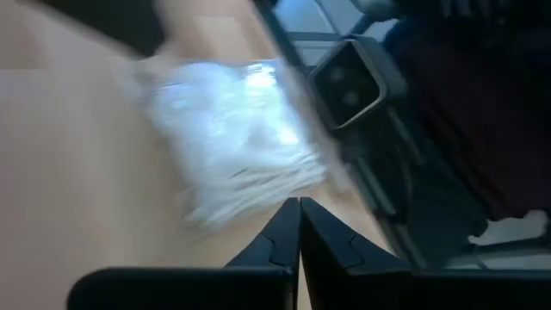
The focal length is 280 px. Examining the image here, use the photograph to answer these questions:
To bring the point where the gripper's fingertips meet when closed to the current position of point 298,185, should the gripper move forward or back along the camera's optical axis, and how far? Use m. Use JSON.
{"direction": "forward", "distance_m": 0.048}

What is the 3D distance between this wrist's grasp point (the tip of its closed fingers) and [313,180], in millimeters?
57

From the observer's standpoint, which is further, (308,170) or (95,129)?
(308,170)

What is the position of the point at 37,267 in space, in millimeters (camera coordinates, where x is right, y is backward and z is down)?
(-86, -99, 39)

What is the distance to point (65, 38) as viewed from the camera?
0.138 meters

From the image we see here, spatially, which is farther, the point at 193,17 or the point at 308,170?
the point at 193,17

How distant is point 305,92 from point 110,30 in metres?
0.138

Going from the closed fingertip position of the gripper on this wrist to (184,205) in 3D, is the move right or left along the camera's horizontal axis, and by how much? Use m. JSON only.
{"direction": "left", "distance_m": 0.054}

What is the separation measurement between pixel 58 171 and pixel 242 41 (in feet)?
0.453

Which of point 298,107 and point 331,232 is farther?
point 298,107

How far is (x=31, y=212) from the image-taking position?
0.104 metres

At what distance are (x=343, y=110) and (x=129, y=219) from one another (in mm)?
134

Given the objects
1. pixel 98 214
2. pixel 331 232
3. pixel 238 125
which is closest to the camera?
pixel 331 232

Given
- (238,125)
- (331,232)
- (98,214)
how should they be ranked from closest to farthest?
(331,232) → (98,214) → (238,125)

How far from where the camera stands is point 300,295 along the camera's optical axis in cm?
13.9

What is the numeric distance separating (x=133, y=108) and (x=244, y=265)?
4.55 inches

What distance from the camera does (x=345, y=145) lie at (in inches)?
7.61

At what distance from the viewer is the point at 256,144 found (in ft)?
0.462

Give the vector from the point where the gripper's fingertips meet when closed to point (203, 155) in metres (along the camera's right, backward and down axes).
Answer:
(-0.044, -0.017, -0.020)

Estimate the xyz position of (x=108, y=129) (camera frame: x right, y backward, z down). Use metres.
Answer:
(-0.079, -0.130, -0.013)

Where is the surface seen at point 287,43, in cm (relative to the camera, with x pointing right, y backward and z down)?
(0.8, -22.0, -9.0)

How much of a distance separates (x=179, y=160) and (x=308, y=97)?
0.100m

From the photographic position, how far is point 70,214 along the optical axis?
0.359 ft

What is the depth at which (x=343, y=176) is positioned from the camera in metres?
0.184

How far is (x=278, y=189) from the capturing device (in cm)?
14.9

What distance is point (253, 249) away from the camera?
0.208ft

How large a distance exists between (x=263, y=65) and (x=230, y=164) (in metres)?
0.091
